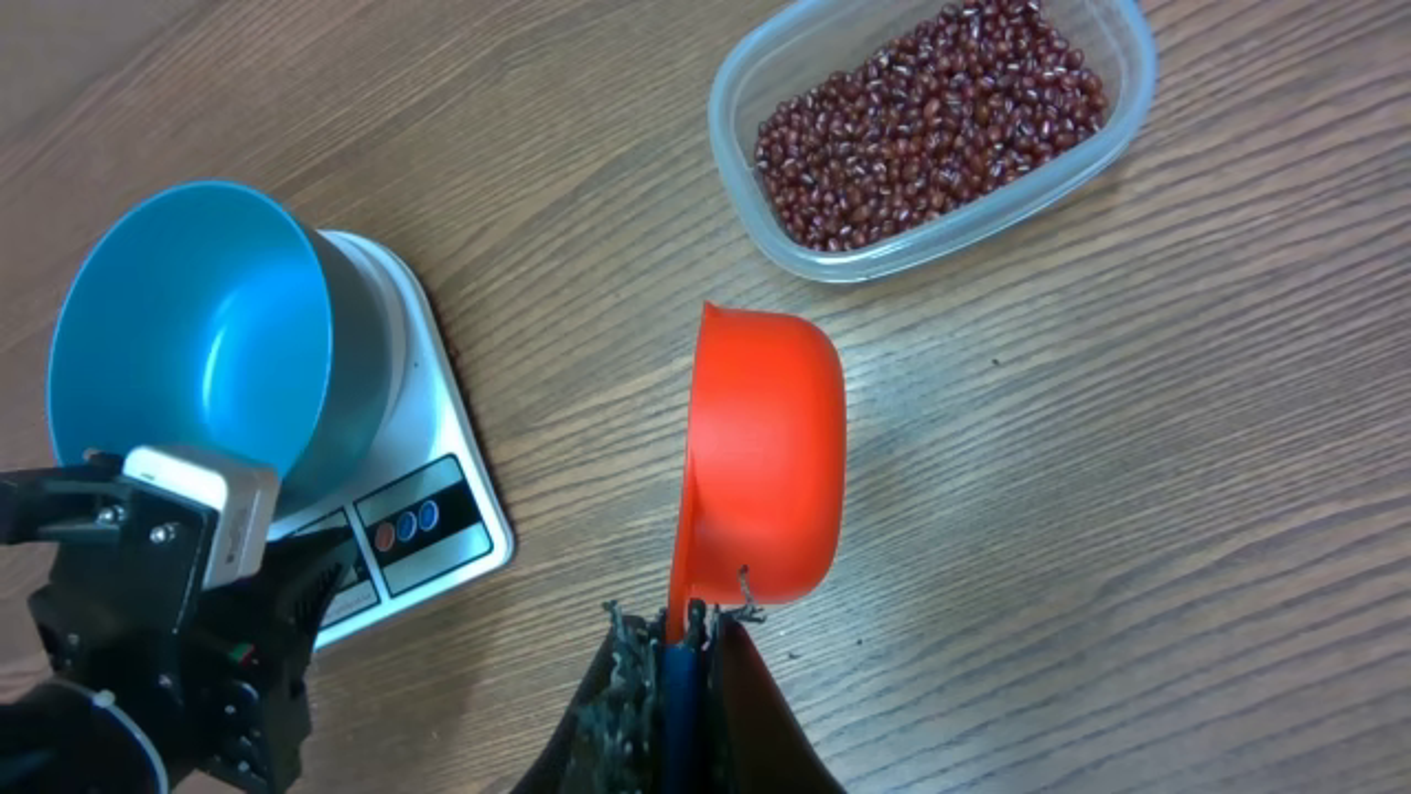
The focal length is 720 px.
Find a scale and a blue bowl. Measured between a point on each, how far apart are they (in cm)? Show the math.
Scale: pixel (413, 508), depth ~ 37.2 cm
Blue bowl: pixel (217, 353), depth ~ 38.8 cm
Offset across the image ~ 14.0 cm
Depth offset = 38.8 - 37.2 = 1.6 cm
Straight-line distance = sqrt(offset across the image**2 + depth offset**2) = sqrt(14.0**2 + 1.6**2) = 14.1 cm
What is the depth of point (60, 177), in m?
0.507
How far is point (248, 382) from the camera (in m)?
0.388
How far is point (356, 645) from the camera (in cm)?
39.4
